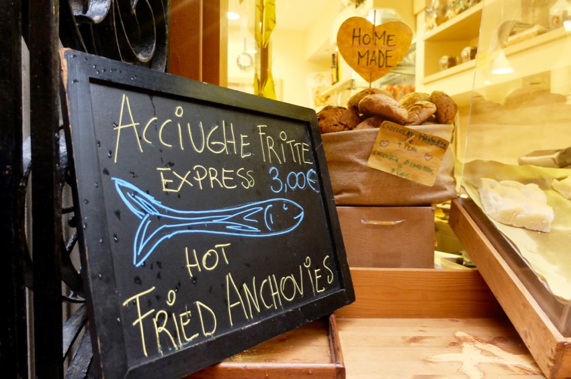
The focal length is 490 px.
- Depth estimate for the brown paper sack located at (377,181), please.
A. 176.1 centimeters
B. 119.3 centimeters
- B
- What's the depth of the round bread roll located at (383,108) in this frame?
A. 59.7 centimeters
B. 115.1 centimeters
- B
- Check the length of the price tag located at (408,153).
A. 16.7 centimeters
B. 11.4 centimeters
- A
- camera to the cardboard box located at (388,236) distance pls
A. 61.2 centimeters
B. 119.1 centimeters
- B
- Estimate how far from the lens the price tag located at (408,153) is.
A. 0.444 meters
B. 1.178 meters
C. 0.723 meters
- B
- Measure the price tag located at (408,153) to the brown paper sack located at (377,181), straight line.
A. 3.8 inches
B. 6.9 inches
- A
